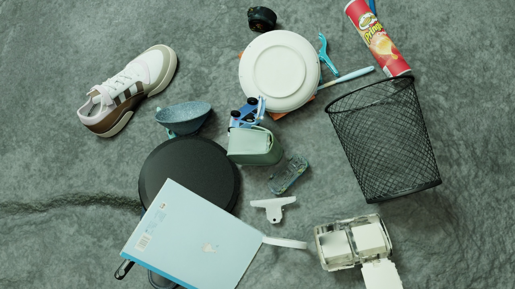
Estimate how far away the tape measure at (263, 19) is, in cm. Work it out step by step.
Opposite edges: (247, 19), (276, 19)
Physical size across the view ≈ 7.2 cm
Apparent size = 276 − 247 = 29 px
Focal length ≈ 370 px
Distance = focal length × physical size / apparent size = 370 × 7.2 / 29 = 91.9 cm
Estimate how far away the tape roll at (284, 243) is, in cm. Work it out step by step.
Opposite edges: (262, 239), (306, 245)
Physical size across the view ≈ 9.4 cm
Apparent size = √((306 − 262)² + (245 − 239)²) = 44 px
Distance = focal length × physical size / apparent size = 370 × 9.4 / 44 = 79.0 cm
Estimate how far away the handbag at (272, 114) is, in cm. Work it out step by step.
Opposite edges: (238, 54), (312, 100)
Physical size across the view ≈ 20.3 cm
Apparent size = √((312 − 238)² + (100 − 54)²) = 87 px
Distance = focal length × physical size / apparent size = 370 × 20.3 / 87 = 86.3 cm
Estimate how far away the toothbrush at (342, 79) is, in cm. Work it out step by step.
Opposite edges: (316, 89), (374, 67)
Physical size across the view ≈ 14.4 cm
Apparent size = √((374 − 316)² + (89 − 67)²) = 62 px
Distance = focal length × physical size / apparent size = 370 × 14.4 / 62 = 85.9 cm
